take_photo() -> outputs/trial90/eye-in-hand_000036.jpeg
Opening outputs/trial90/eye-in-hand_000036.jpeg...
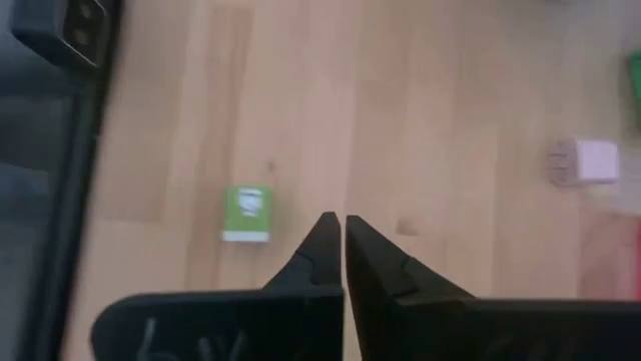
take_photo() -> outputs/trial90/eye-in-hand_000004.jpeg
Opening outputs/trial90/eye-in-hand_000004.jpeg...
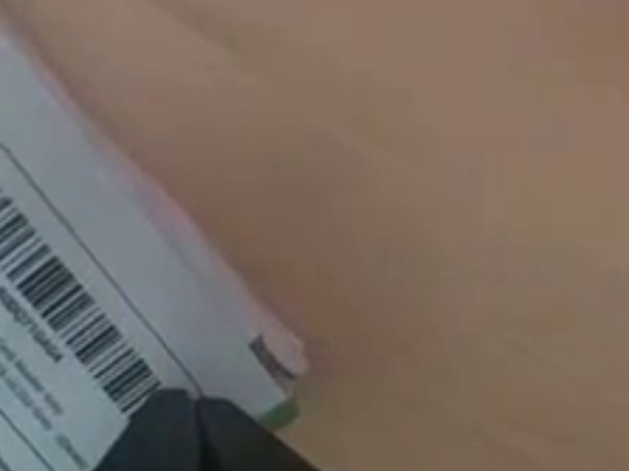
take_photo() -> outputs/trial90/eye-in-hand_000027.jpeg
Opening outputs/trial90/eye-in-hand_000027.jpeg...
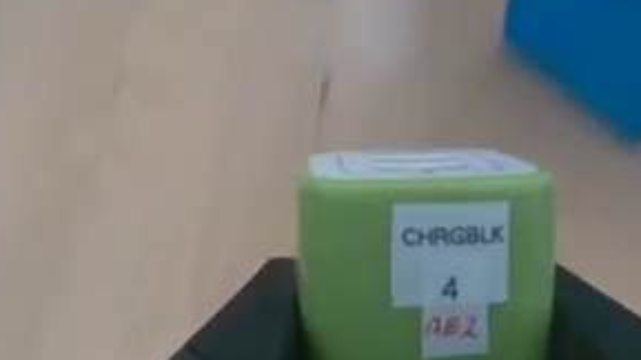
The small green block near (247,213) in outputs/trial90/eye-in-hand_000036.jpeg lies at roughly 22.1cm from the camera.
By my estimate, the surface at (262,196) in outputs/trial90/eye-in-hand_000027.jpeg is 28.7cm from the camera.
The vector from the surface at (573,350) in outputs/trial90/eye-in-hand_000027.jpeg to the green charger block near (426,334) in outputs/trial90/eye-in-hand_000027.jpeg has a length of 1.9cm.
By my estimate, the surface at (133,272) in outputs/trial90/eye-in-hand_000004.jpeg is 10.0cm from the camera.
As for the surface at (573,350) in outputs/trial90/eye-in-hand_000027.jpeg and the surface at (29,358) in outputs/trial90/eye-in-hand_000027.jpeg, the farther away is the surface at (29,358) in outputs/trial90/eye-in-hand_000027.jpeg.
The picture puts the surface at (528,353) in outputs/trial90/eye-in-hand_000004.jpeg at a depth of 11.3cm.
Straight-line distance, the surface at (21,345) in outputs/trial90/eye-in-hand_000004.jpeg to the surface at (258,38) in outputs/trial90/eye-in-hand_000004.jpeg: 4.5cm.
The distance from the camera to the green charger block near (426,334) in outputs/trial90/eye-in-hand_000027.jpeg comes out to 8.4cm.
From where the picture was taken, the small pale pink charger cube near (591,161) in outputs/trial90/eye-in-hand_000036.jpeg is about 28.7cm away.
